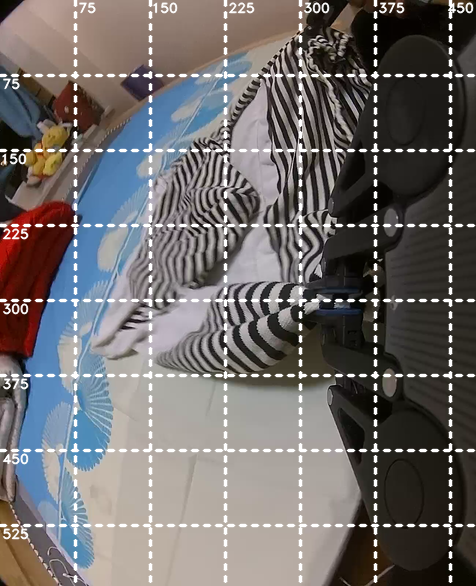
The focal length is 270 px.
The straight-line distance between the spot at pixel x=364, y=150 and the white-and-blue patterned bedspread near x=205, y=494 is 14.6 inches.
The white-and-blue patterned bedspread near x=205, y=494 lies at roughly 11.0 inches from the camera.
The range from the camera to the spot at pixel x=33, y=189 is 61.3 inches.
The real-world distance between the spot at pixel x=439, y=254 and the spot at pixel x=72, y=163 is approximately 70.3 inches.
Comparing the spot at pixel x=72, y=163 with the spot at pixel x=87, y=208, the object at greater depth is the spot at pixel x=72, y=163.
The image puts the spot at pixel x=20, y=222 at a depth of 27.0 inches.
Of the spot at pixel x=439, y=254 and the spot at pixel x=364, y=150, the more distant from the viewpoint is the spot at pixel x=364, y=150.
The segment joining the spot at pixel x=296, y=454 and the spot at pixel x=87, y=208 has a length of 42.1 inches.
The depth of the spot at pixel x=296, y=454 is 10.0 inches.
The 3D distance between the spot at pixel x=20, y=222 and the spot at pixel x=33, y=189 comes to 55.5 inches.
